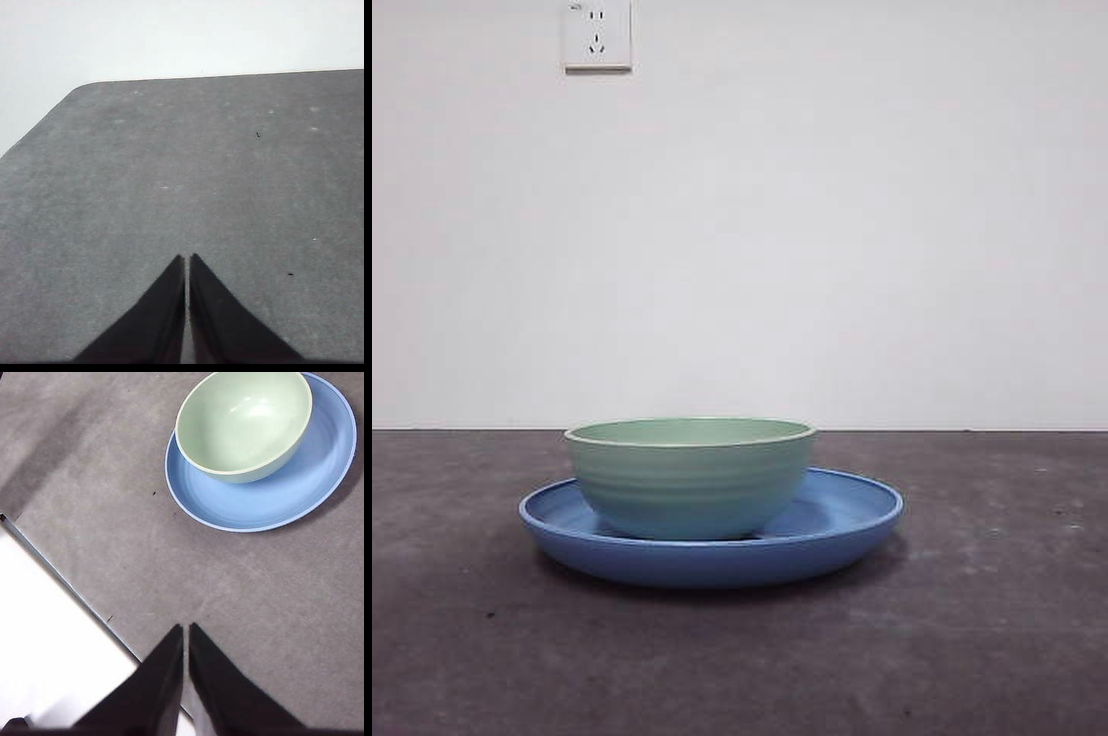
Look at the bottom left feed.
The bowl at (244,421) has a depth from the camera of 0.398 metres.
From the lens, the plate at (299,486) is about 0.355 metres away.
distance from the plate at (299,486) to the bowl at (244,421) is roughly 0.106 metres
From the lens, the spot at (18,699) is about 0.389 metres away.
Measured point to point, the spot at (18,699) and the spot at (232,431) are 0.392 metres apart.
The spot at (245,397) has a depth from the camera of 0.391 metres.
